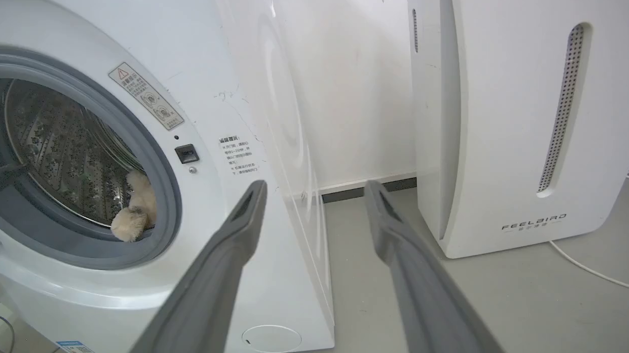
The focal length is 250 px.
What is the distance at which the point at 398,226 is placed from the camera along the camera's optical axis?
8.6 cm

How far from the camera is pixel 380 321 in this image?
545mm

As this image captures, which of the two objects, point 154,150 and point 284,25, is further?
point 284,25

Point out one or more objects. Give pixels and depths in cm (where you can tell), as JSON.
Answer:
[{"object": "white slanted appliance", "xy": [519, 120], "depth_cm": 40.9}, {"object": "white cable", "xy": [585, 267]}]

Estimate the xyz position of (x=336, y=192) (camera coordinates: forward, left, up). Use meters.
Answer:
(0.941, -0.082, -0.058)

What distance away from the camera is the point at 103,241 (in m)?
0.438

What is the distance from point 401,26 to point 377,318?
73.8cm

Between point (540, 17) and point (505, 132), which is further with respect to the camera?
point (505, 132)

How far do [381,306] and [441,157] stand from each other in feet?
1.183

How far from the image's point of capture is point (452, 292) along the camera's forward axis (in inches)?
2.55

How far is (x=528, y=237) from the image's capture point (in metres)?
0.573

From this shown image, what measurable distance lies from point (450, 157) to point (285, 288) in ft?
1.318

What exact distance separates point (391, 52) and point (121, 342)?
3.114 feet

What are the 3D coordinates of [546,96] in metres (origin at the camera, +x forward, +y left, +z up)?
(0.387, -0.371, 0.129)

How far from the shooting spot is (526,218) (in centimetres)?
53.5

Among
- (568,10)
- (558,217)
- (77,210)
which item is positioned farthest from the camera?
(558,217)

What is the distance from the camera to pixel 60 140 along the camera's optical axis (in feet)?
1.791

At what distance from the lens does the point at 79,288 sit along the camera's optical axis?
427 mm
